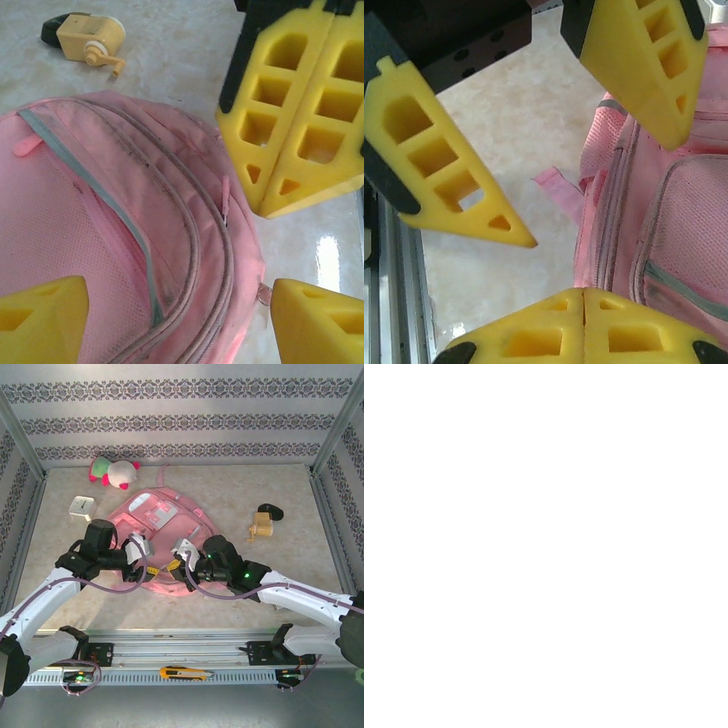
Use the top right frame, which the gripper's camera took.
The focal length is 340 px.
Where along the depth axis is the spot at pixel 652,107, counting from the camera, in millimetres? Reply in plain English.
The range from the camera to the spot at pixel 652,107 is 119 mm.
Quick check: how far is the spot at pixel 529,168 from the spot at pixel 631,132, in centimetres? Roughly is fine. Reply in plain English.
Measured in 3D, the distance from the spot at pixel 529,168 to the spot at pixel 631,132 is 16 cm.
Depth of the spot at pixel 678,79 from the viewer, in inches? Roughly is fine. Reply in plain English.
The camera sees the spot at pixel 678,79 at a depth of 4 in.
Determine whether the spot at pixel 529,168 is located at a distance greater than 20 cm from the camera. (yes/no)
yes
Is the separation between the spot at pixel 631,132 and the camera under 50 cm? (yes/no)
yes
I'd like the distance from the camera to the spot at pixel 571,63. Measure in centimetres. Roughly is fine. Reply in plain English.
From the lens, the spot at pixel 571,63 is about 46 cm away.
